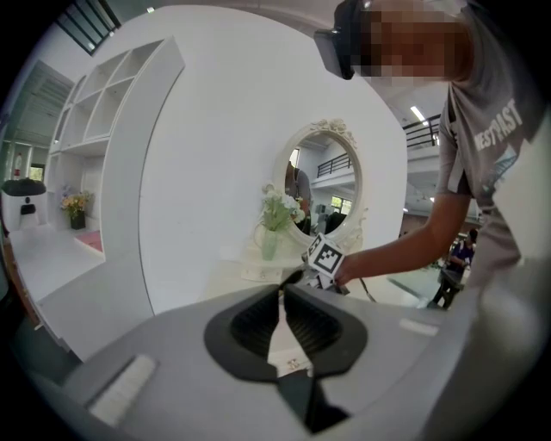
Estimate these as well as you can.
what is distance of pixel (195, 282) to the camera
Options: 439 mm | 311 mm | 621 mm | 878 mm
621 mm
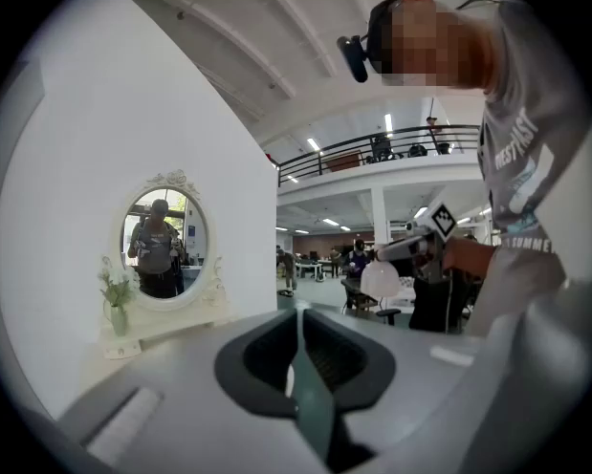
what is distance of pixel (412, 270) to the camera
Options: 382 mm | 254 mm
254 mm
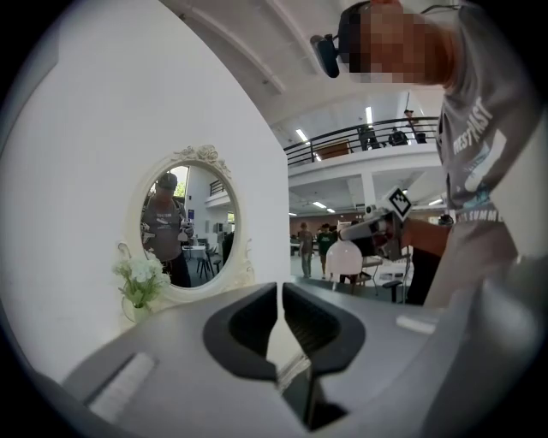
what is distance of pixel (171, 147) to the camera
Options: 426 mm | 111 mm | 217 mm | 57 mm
426 mm
